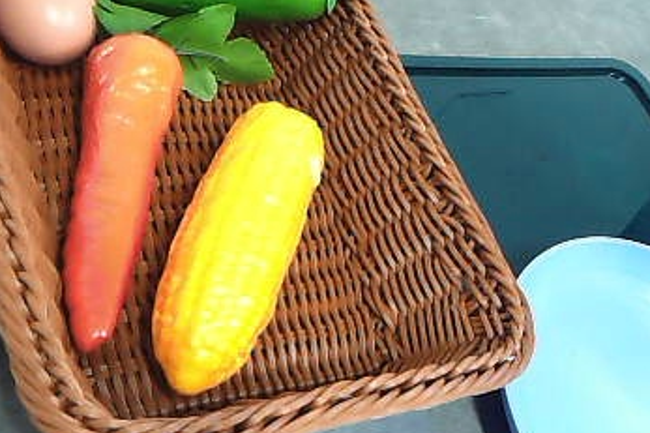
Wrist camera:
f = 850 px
> From where the camera stands, is the flat black tray or the corn closer?
Out of the flat black tray and the corn, closest to the camera is the corn.
> For this photo, is the round peach-pink fruit or the wicker basket closer to the camera?
Between the round peach-pink fruit and the wicker basket, the one more in the foreground is the wicker basket.
> Judging by the image, how wide do you think the corn is?
The breadth of the corn is about 4.4cm.
> Guess how far the orange carrot is from the lens.
The photo places the orange carrot at a depth of 33.1cm.
> Please compute the straight-line distance between the wicker basket seen at (280,411) and the round peach-pink fruit seen at (40,6).
Between the wicker basket and the round peach-pink fruit, the distance is 20.6cm.
